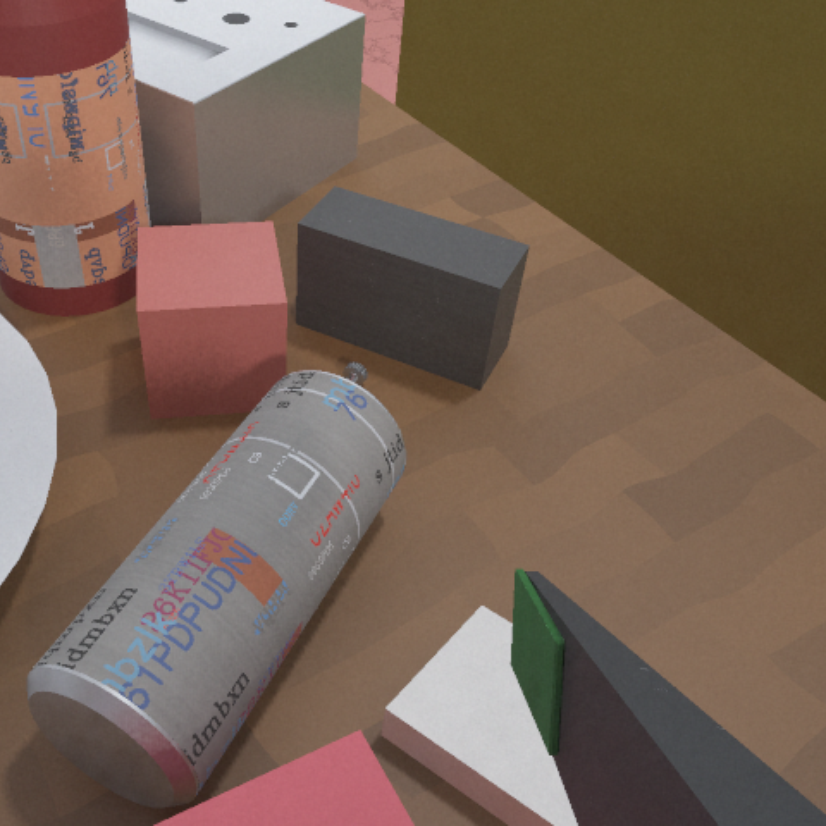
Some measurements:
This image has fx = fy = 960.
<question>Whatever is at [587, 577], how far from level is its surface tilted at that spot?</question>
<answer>0°</answer>
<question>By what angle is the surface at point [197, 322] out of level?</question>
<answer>90°</answer>
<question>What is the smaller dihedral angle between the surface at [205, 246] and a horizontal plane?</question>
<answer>0°</answer>
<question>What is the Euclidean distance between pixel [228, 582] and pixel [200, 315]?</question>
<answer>116 millimetres</answer>
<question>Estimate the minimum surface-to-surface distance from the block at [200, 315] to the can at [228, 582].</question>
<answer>24 millimetres</answer>
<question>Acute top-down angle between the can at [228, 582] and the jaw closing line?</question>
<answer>62°</answer>
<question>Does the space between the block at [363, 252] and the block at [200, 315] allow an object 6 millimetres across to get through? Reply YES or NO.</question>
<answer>YES</answer>
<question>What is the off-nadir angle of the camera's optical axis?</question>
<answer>46°</answer>
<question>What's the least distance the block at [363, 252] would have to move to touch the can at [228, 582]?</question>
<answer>70 millimetres</answer>
